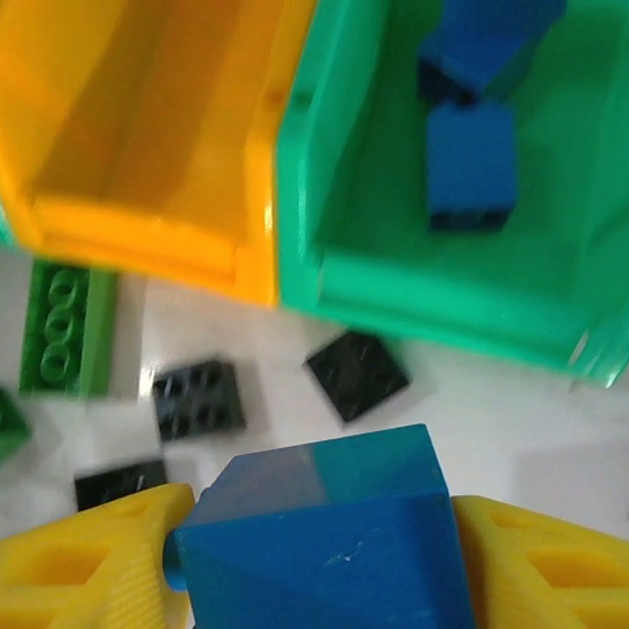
1. If the long green brick @ x=72, y=307 were pushed to the blue lego @ x=328, y=533, would it move closer to the viewer or farther from the viewer?
Closer.
2. With the camera as the reference point, is the blue lego @ x=328, y=533 farther or closer than the orange-yellow bin @ x=121, y=118?
Closer.
3. With the blue lego @ x=328, y=533 as the destination, does the small black plastic brick @ x=357, y=372 travel closer to the camera or farther from the camera?
Closer.
